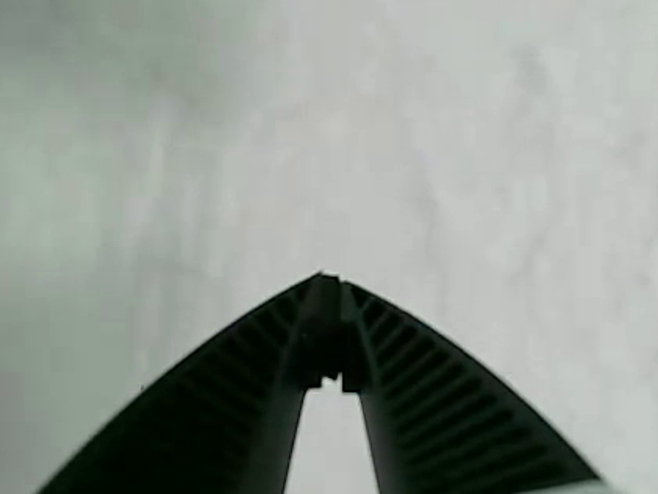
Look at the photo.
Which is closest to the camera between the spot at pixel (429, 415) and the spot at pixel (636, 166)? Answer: the spot at pixel (429, 415)
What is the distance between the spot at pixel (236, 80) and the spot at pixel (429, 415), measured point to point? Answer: 87 millimetres
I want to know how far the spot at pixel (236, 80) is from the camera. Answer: 152 millimetres
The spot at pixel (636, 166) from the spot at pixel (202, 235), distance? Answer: 101 millimetres
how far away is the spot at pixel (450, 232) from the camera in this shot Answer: 164 millimetres
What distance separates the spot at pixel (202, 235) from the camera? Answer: 168 millimetres
